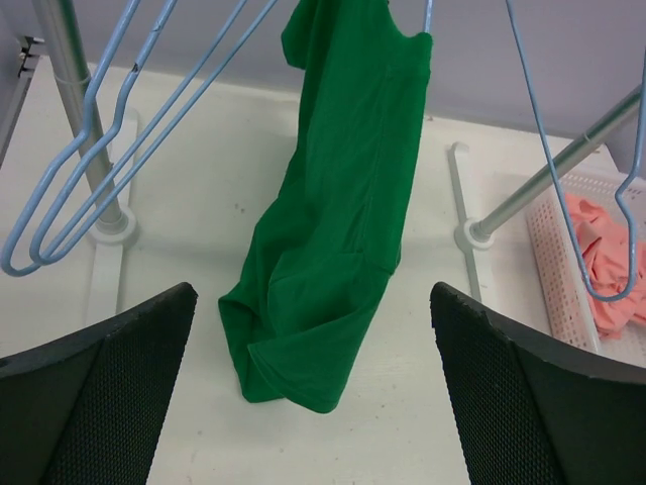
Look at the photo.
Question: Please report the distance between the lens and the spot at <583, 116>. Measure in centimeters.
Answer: The camera is 84.0 cm from the spot at <583, 116>.

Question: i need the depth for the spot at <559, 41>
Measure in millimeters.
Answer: 664 mm from the camera.

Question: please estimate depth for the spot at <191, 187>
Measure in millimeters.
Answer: It's roughly 556 mm from the lens.

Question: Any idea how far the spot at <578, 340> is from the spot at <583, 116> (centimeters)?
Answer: Just about 54.9 cm.

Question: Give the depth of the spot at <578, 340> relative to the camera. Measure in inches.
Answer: 21.1 in from the camera.

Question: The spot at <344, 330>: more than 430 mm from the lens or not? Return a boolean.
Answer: false

